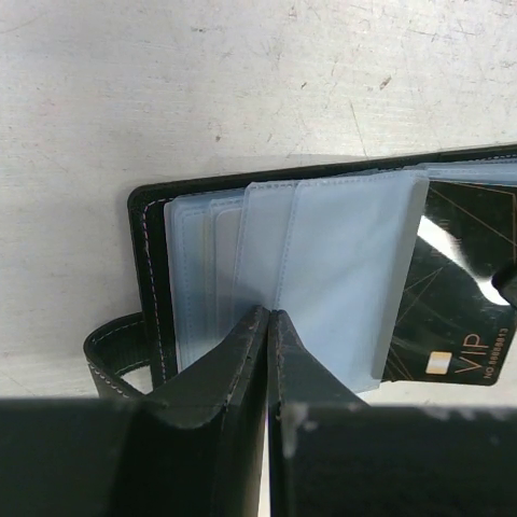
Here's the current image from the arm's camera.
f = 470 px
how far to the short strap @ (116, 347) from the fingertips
Distance is 4.7 cm.
